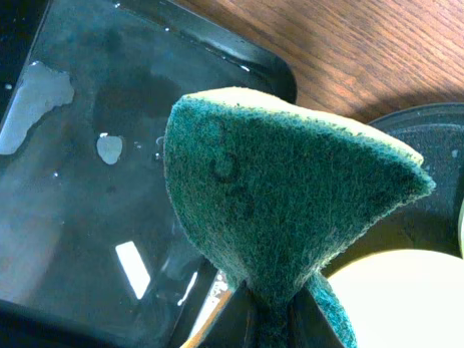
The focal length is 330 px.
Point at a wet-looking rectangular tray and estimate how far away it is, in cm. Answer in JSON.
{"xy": [81, 275], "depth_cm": 24.9}
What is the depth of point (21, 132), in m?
0.23
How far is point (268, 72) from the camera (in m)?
0.24
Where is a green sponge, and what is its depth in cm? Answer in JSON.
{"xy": [288, 176], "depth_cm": 7.9}
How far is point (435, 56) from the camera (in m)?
0.27
